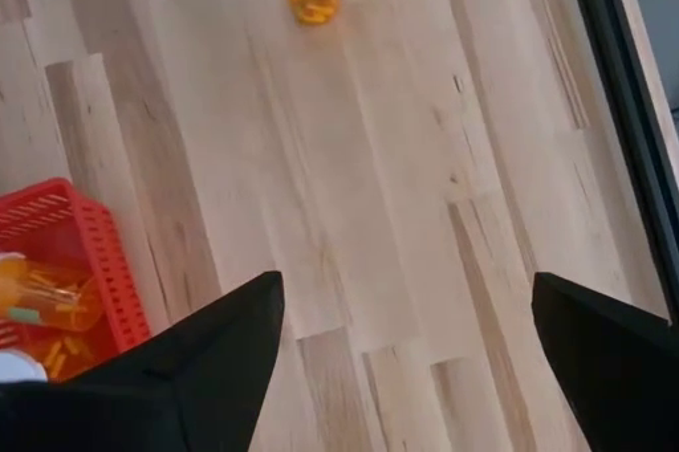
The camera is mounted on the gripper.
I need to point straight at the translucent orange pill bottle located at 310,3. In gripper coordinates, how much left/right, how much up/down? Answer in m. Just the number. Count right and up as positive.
-0.054, 0.088

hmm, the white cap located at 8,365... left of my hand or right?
left

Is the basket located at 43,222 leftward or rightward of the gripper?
left

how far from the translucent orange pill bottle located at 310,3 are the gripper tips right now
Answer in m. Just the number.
0.257

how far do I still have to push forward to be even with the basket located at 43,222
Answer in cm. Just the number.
19.0

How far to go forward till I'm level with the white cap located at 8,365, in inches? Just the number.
4.2

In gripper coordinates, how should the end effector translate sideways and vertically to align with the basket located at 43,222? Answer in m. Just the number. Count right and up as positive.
-0.249, -0.058

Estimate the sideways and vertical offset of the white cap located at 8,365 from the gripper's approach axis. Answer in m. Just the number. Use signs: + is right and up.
-0.224, -0.115

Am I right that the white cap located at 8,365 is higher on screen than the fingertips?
no

